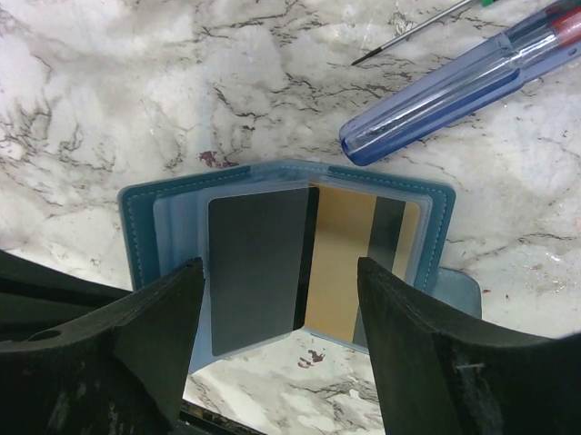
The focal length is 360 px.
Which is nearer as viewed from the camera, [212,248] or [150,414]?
[150,414]

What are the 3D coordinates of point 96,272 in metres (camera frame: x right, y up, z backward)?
(-0.151, -0.043, -0.276)

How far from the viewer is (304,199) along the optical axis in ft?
0.54

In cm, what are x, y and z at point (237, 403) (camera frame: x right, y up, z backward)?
(-4.0, -14.2, -26.9)

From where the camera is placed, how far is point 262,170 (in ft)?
0.59

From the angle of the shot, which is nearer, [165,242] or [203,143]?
[165,242]

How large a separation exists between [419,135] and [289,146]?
2.53 inches

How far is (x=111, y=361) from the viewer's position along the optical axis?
7.6cm

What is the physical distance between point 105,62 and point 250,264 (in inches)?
5.70

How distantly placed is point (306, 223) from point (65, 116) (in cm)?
17.7

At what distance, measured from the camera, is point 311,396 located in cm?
23.5

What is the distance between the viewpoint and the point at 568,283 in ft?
0.49

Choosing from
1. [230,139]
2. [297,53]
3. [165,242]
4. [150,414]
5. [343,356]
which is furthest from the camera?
[343,356]

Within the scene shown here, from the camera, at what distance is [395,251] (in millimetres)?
162

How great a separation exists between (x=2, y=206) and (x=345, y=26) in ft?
1.01

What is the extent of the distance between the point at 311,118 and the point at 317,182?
30 mm

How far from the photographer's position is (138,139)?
21.2cm

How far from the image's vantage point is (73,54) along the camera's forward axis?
20.7 centimetres

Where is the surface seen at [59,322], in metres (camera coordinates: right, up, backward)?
(-0.077, -0.035, -0.118)

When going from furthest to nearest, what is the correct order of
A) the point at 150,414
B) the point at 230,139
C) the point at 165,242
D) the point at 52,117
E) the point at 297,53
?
the point at 52,117
the point at 230,139
the point at 297,53
the point at 165,242
the point at 150,414

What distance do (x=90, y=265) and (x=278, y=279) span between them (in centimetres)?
18.1

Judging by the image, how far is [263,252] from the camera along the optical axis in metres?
0.16

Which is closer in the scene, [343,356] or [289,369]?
[343,356]
